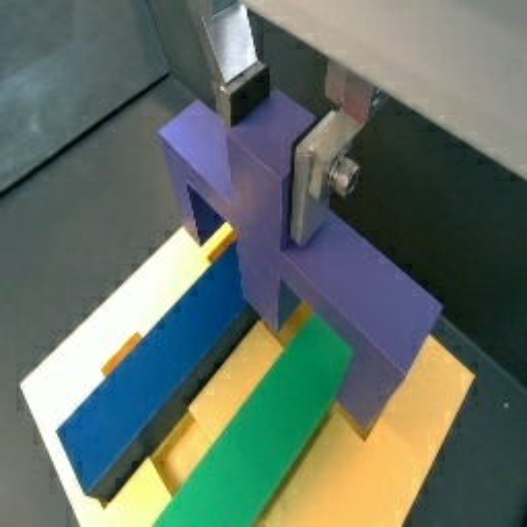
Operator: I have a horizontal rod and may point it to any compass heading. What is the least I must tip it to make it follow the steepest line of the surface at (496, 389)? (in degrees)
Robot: 0
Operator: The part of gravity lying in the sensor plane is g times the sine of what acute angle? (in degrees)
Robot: 34
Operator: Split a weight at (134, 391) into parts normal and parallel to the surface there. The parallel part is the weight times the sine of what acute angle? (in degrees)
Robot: 1
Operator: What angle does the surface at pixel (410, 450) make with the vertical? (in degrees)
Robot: 90
